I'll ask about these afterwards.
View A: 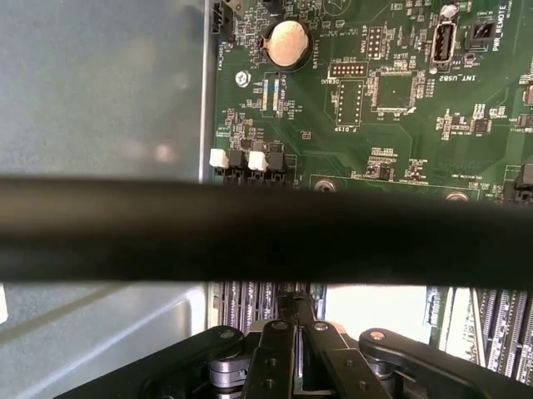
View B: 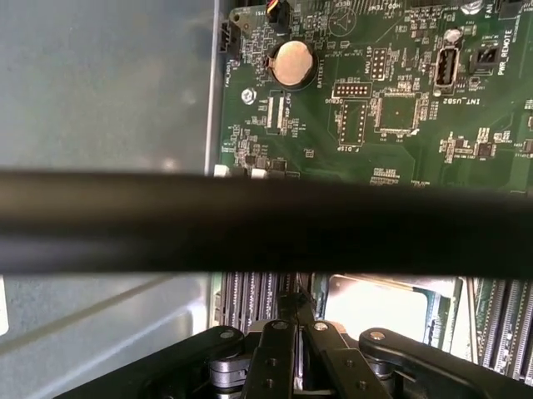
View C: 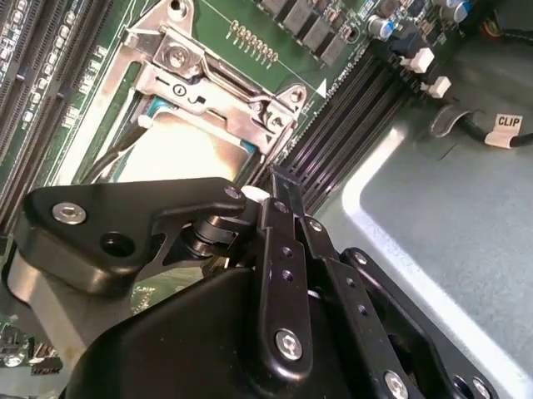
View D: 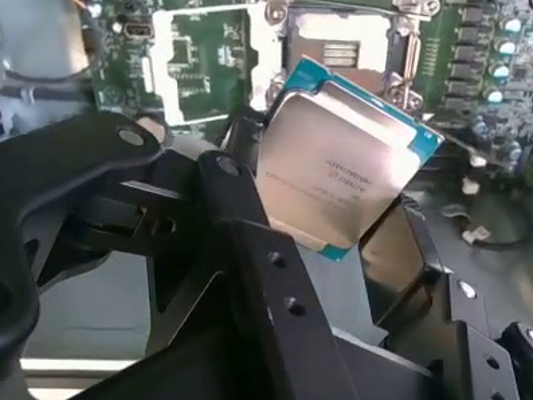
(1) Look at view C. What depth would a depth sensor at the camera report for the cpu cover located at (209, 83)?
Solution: Approximately 4.5 inches
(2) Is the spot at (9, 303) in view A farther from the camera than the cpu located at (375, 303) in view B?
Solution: No
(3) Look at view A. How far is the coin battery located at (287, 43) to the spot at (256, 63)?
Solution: Approximately 0.8 inches
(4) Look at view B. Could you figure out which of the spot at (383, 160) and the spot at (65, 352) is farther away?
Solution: The spot at (383, 160)
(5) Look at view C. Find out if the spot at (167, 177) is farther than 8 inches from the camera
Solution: No
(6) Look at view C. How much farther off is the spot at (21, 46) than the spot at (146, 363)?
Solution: Approximately 1.5 inches
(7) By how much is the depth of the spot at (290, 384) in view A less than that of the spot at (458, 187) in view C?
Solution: 2.2 inches
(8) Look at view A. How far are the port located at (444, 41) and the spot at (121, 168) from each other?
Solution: Approximately 5.1 inches
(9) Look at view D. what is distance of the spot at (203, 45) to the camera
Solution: Approximately 11.8 inches
